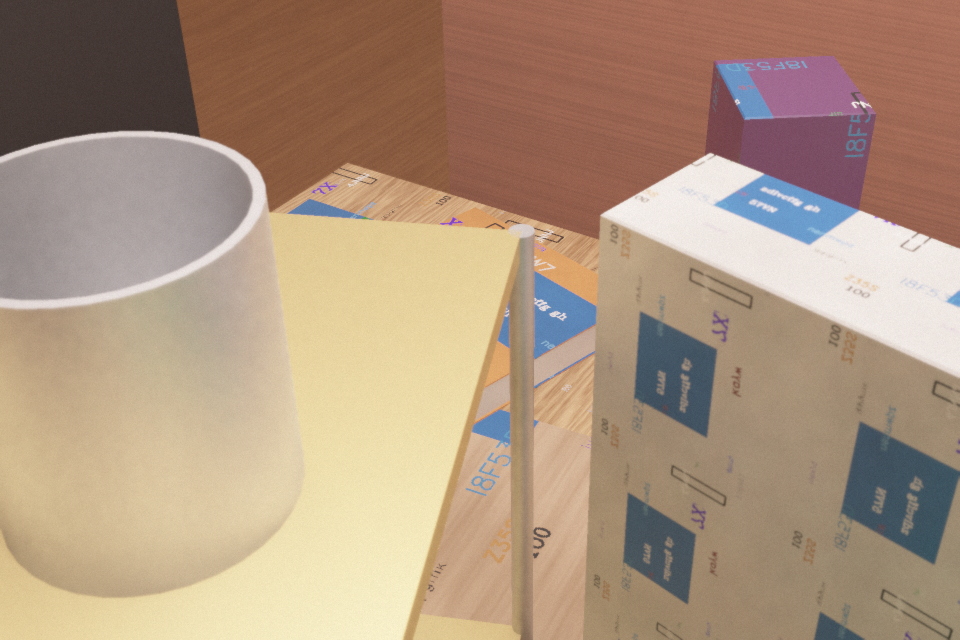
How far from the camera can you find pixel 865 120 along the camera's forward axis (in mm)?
602

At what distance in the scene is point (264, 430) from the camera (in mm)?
304

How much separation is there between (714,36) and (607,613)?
610 millimetres

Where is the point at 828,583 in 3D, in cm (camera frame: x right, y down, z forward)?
(10.2, 7.7, 35.0)

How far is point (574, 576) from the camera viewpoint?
2.026 ft

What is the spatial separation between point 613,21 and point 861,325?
0.719 m

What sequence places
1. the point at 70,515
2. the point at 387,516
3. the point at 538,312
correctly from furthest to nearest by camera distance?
the point at 538,312 → the point at 387,516 → the point at 70,515

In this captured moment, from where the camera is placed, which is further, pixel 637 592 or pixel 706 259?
pixel 637 592

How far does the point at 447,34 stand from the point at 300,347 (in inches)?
29.19

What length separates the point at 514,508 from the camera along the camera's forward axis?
52.7 centimetres

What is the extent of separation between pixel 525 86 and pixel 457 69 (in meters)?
0.073

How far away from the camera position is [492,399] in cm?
72.3

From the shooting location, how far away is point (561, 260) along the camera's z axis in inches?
32.37

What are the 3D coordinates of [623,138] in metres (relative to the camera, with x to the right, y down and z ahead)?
(0.124, -0.157, 1.032)

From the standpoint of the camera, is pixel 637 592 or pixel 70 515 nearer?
pixel 70 515

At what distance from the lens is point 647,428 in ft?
1.247

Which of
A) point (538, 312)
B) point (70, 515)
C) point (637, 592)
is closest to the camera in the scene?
point (70, 515)

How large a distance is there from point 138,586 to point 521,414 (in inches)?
8.64

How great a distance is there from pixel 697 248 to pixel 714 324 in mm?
22

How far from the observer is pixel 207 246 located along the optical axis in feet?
1.098

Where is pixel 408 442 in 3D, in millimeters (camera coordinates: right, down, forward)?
(-21, 36, 351)

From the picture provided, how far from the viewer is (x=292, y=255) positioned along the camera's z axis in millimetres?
438
